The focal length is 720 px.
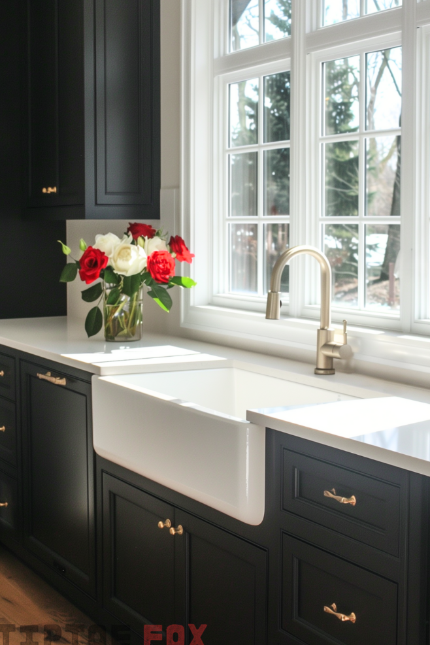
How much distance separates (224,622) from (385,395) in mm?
736

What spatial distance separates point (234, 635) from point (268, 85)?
204cm

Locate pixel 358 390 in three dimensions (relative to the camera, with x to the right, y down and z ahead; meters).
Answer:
(0.41, 0.19, 2.05)

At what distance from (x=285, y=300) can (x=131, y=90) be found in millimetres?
1160

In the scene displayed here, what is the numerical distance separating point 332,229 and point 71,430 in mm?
1187

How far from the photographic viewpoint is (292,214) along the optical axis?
2.68 m

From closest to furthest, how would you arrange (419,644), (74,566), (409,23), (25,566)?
(419,644), (409,23), (74,566), (25,566)

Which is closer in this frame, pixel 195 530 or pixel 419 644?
pixel 419 644

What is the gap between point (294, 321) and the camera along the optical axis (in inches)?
102

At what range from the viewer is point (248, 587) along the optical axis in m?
1.79

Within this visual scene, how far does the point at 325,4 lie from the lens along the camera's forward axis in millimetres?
2583

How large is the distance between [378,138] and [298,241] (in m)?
0.47

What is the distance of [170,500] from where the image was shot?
206 centimetres

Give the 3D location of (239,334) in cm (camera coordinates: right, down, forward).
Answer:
(10, 5, 283)

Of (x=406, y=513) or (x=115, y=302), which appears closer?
(x=406, y=513)

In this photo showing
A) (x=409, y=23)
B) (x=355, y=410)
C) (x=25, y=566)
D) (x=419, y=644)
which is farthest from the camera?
(x=25, y=566)

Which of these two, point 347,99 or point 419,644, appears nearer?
point 419,644

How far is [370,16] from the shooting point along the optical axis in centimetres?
236

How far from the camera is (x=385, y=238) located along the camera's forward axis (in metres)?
2.43

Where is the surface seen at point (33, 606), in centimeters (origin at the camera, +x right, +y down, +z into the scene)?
(-69, 108, 276)

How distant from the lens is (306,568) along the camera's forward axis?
163cm

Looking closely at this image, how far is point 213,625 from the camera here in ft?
6.34

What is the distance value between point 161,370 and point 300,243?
2.33 feet
